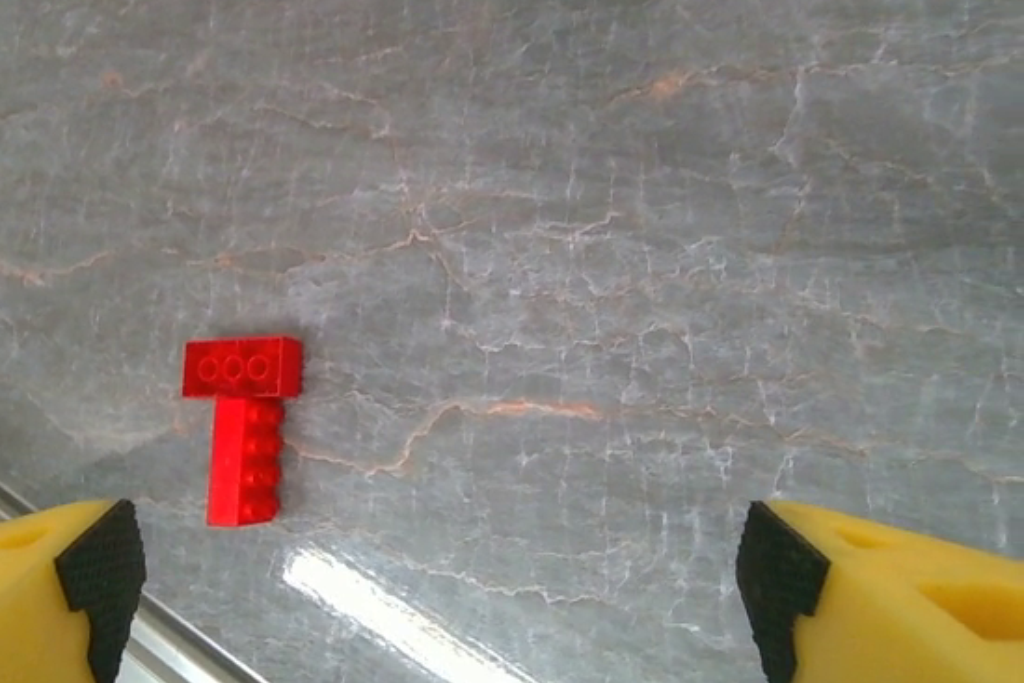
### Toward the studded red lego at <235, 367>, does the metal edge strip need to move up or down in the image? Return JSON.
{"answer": "up"}

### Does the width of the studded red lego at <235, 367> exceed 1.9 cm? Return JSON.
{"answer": true}

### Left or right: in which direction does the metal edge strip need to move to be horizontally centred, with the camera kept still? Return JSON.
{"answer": "right"}

